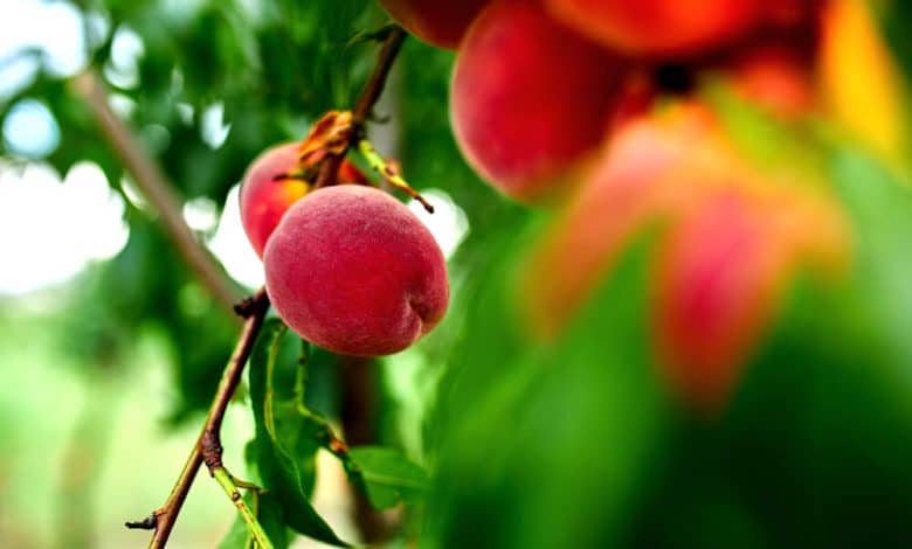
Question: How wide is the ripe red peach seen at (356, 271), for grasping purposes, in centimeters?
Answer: 6.4 cm.

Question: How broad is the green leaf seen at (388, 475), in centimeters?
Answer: 2.4 cm.

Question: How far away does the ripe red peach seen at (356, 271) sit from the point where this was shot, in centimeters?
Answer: 53.7 cm.

